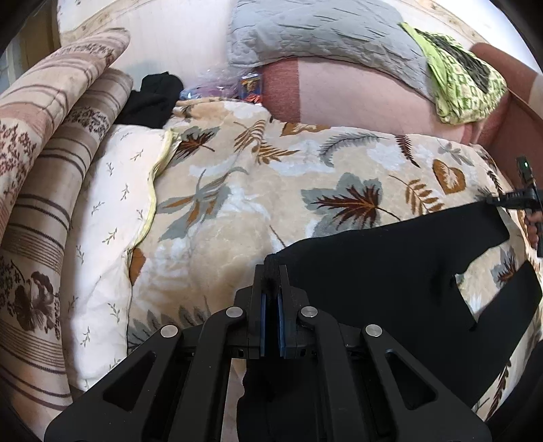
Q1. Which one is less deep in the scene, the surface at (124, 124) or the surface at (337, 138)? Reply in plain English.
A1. The surface at (124, 124) is the nearer one.

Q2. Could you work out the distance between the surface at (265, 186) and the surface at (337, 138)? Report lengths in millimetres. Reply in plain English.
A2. Roughly 240 millimeters in a straight line.

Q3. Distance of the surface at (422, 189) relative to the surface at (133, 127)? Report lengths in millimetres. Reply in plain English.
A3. It comes to 555 millimeters.

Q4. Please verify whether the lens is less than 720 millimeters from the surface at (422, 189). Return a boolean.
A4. true

